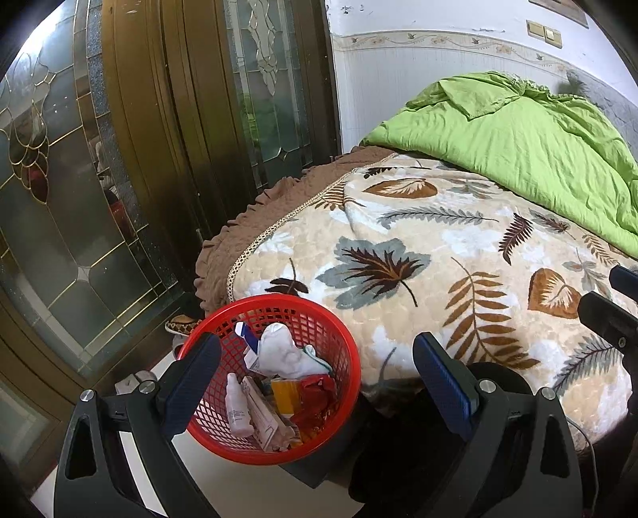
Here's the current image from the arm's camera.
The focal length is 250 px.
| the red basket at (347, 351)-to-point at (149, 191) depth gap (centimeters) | 31.1 |
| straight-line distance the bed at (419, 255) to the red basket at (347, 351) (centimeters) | 17.8 |
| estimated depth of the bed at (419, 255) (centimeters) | 32.9 |
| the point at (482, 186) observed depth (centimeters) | 52.6 |
